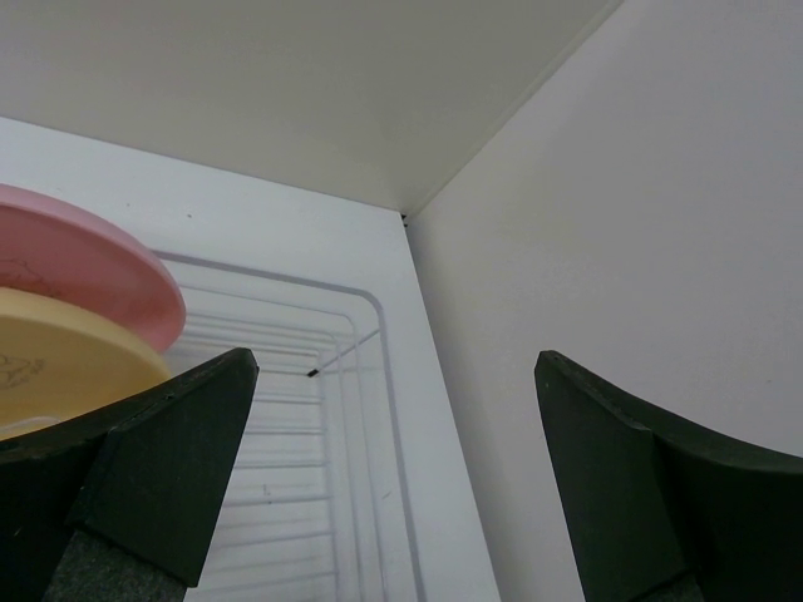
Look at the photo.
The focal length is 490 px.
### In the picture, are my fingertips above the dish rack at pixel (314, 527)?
yes

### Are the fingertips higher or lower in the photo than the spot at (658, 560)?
higher

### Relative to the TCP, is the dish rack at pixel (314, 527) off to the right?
no

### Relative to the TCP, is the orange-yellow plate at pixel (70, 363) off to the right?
no

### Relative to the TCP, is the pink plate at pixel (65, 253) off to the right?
no

